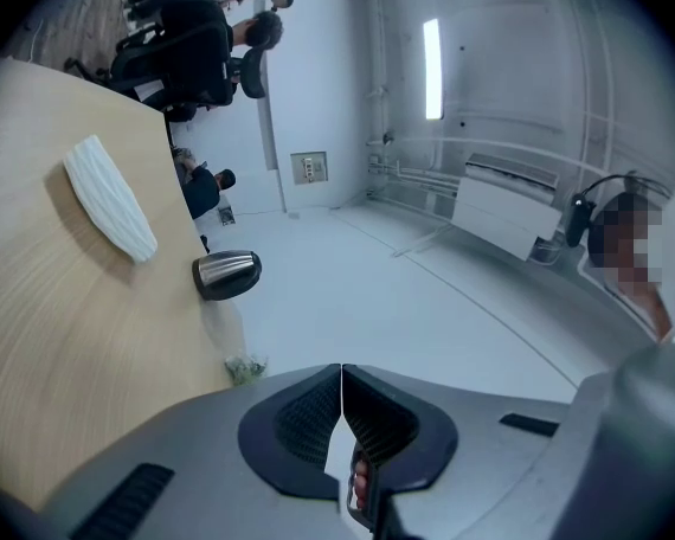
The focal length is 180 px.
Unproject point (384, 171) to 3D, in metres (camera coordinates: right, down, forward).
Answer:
(0.745, -1.599, 2.643)

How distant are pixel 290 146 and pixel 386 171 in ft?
4.892

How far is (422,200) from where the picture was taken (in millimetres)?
2310

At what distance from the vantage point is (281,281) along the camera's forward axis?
1.340m

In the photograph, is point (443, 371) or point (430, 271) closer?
point (443, 371)

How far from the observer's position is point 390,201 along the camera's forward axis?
274.1 centimetres

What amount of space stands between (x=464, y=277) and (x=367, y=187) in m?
2.410

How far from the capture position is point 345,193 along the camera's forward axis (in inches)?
116.03

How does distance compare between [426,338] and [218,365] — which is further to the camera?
[426,338]

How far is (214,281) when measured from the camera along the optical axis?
503 millimetres

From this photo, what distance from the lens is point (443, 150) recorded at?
5.857 ft

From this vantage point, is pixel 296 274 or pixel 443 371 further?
pixel 296 274

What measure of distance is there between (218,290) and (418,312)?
1.023m

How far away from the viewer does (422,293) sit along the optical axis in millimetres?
1147

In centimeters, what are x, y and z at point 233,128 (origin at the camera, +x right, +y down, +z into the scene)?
(-135.5, -188.2, 182.8)

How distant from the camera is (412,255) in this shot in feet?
5.197

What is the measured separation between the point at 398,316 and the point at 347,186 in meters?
2.562

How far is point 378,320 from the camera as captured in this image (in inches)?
38.48

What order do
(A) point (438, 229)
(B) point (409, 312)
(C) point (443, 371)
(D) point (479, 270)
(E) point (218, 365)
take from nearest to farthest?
(E) point (218, 365)
(C) point (443, 371)
(B) point (409, 312)
(D) point (479, 270)
(A) point (438, 229)

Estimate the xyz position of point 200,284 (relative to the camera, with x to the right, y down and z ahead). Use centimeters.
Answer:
(-43.3, 4.2, 48.5)

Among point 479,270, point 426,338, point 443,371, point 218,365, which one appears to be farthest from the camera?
point 479,270

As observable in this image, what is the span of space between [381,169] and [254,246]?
2.272m

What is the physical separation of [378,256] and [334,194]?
1.777 m
